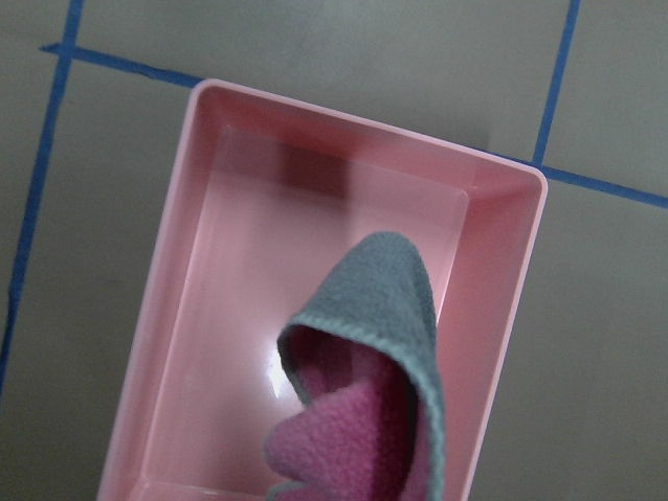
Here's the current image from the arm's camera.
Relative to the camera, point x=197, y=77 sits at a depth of 0.39 m.
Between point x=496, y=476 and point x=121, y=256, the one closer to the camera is point x=121, y=256.
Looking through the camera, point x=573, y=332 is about 0.46 m away.
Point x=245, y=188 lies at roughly 0.40 m from the camera.
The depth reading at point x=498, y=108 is 0.43 m.
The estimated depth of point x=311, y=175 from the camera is 0.41 m.
